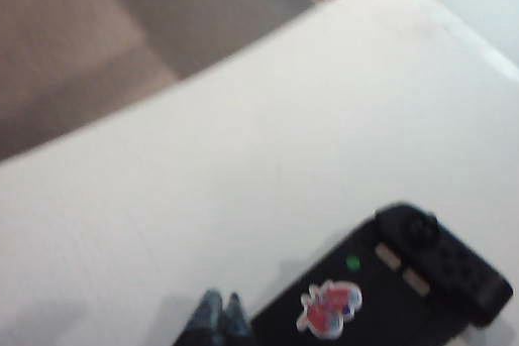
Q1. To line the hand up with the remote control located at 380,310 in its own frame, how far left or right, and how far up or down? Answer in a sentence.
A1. Aligning the claw with the remote control located at 380,310 in the end effector's frame takes 8.7 cm right and 18.7 cm down.

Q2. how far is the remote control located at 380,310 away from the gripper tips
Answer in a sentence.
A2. The remote control located at 380,310 lies roughly 25.8 cm from the fingertips.

